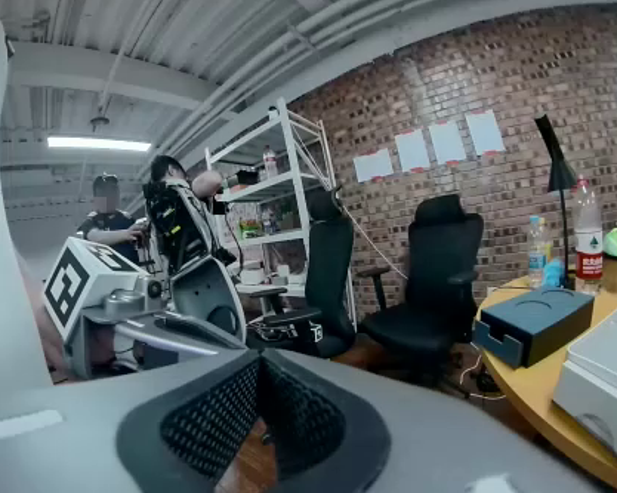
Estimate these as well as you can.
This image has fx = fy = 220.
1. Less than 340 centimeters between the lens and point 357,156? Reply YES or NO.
YES
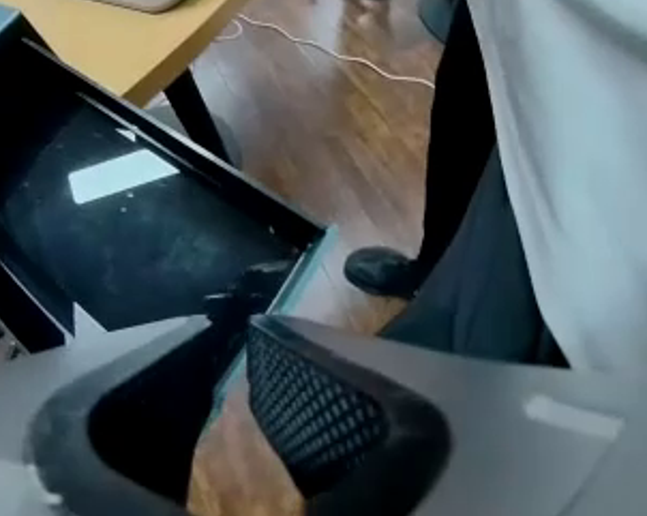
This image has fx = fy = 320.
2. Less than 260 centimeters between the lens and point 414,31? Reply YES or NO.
YES
